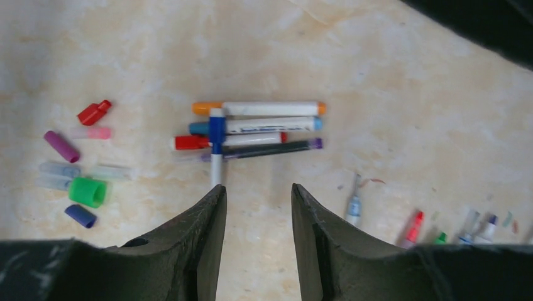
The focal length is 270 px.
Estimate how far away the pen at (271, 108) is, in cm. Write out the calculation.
True size ≈ 12.3 cm
Opposite edges: (192, 108), (325, 108)
Size in pixels = 325 - 192 = 133 px
Distance = focal length · true size / size in pixels = 270 · 12.3 / 133 = 25.0 cm
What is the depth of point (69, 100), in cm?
29.1
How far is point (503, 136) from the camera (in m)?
0.218
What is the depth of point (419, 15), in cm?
23.1
